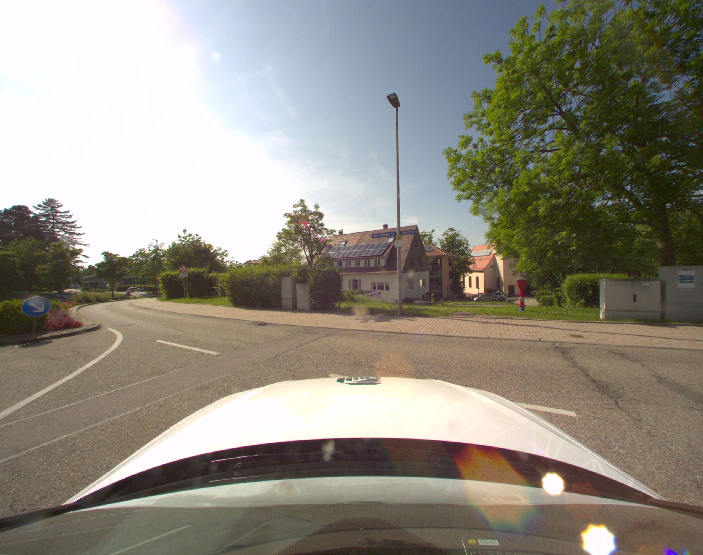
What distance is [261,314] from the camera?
458 inches

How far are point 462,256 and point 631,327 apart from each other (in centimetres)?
7764

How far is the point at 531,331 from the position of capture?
6.37m

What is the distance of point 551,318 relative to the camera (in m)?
7.59

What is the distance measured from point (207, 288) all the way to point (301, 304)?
2060 cm

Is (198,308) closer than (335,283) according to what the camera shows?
No

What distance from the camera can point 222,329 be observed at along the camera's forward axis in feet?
28.8

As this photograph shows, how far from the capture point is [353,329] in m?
7.90

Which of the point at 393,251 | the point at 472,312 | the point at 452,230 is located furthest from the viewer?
the point at 452,230

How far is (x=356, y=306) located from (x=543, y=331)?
7.56m

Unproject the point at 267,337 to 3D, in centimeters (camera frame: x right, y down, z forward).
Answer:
(-224, 157, 719)

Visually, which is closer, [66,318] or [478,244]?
[66,318]

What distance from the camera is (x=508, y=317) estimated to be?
802cm

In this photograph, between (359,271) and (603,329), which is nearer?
(603,329)

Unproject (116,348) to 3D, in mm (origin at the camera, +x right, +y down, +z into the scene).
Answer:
(-5617, 1667, 6486)

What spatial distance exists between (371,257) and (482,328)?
29.5 metres

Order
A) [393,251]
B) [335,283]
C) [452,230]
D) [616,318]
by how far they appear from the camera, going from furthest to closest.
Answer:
[452,230]
[393,251]
[335,283]
[616,318]

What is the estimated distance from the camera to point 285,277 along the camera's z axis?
12.9m

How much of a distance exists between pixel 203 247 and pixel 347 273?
19947 millimetres

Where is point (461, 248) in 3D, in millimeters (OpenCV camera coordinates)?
(32733, -8463, 78948)

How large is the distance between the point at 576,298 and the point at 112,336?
20.0m

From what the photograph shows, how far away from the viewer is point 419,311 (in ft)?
32.4

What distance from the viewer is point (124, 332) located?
879 centimetres
